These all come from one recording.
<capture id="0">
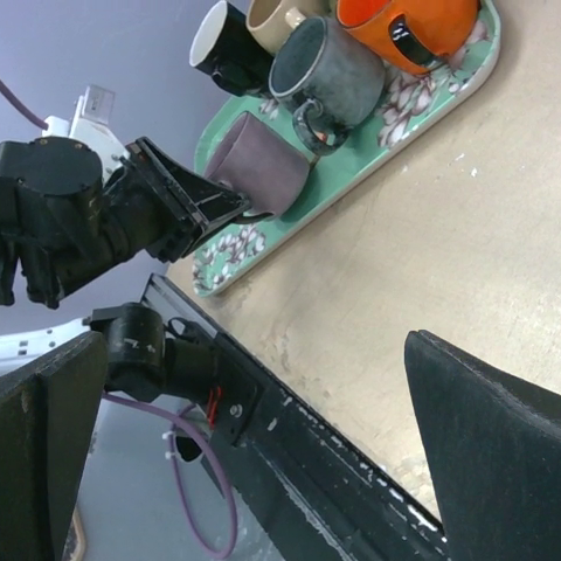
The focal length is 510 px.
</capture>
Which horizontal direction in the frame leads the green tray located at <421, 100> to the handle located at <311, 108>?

Left

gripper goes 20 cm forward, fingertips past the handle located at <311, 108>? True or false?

False

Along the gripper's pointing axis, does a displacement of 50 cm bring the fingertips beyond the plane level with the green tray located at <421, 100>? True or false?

True

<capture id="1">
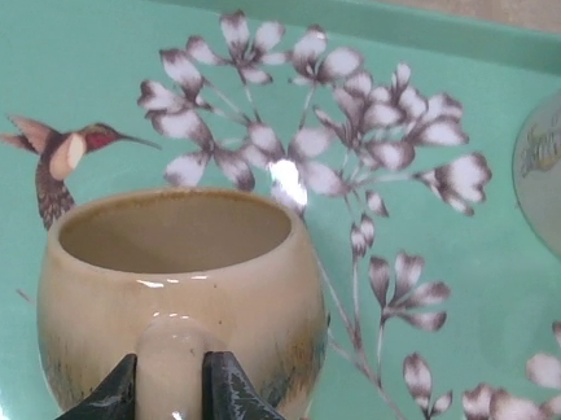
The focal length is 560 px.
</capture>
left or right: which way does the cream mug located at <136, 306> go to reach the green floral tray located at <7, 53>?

Left

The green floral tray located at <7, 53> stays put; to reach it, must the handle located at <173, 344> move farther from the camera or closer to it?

Farther

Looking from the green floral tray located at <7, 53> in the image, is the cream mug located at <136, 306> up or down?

Down

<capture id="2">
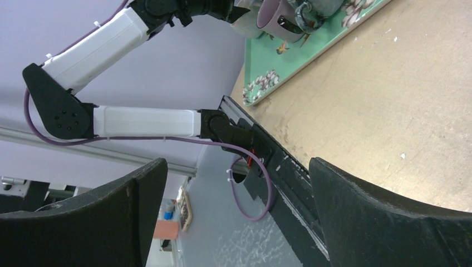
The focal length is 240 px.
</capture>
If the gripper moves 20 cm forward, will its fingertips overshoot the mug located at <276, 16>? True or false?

False

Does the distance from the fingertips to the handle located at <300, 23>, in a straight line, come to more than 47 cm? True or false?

False

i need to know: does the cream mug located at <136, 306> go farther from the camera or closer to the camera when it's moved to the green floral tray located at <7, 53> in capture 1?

Farther

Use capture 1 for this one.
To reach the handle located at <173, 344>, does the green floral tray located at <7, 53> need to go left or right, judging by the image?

Right

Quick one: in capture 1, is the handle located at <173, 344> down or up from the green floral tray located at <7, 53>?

Down

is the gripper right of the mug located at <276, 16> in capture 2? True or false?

False

